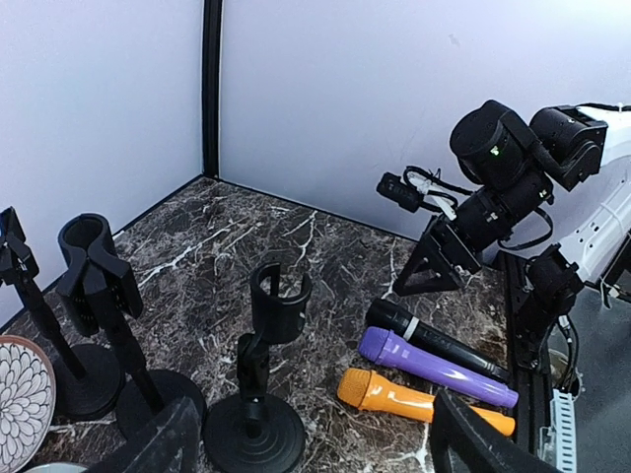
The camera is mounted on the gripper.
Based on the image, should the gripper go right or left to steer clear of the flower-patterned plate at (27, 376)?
right
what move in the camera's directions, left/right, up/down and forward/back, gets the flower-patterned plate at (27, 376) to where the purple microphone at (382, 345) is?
right by 45.6 centimeters / up by 4.8 centimeters / forward by 8.9 centimeters
